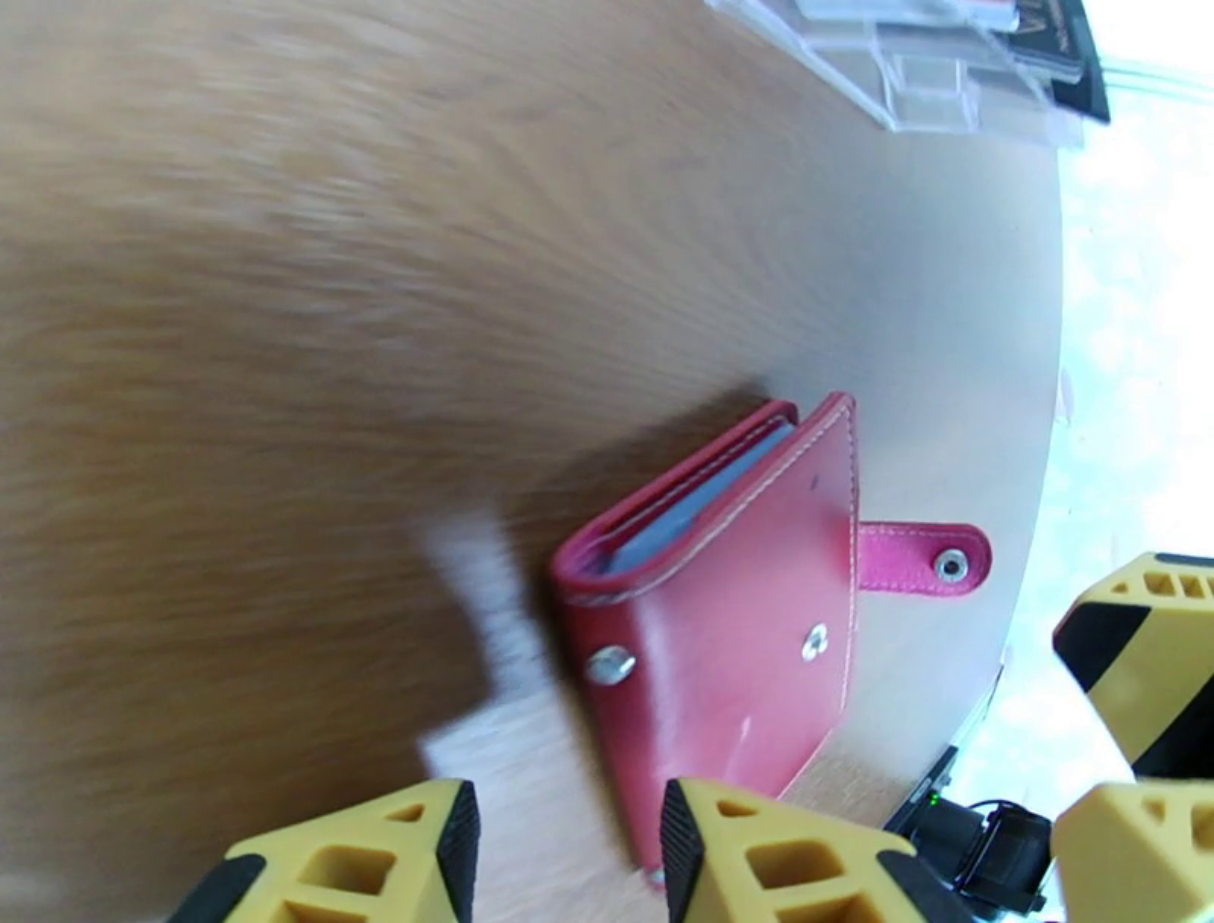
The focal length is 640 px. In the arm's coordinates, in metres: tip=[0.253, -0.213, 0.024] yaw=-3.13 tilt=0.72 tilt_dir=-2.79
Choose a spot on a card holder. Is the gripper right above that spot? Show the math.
Card holder: at (729, 609)
Spot straight below the gripper: (527, 738)
Error right in the picture: about 0.034 m
Error up in the picture: about 0.019 m
Picture right, in the arm's axes = (cos(yaw), sin(yaw)) = (cos(-3.13), sin(-3.13)) = (-1.000, -0.012)
Picture up, in the arm's axes = (-sin(yaw), cos(yaw)) = (0.012, -1.000)
Move = error right * picture right + error up * picture up = 0.034 * (-1.000, -0.012) + 0.019 * (0.012, -1.000) = (-0.034, -0.019) m
New position = tip + move = (0.253, -0.213) + (-0.034, -0.019) = (0.219, -0.232) m
Distance to move = sqrt((-0.034)^2 + (-0.019)^2) = 0.039 m
Lined up (within 0.02 m)? 0.039 >= 0.02, so no
